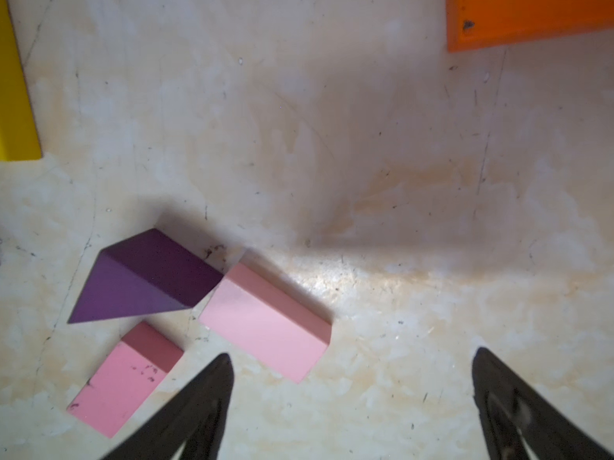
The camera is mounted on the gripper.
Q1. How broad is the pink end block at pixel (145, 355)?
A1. approx. 2.8 centimeters

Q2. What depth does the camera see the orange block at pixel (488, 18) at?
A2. approx. 9.9 centimeters

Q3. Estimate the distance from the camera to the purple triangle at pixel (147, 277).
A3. approx. 11.3 centimeters

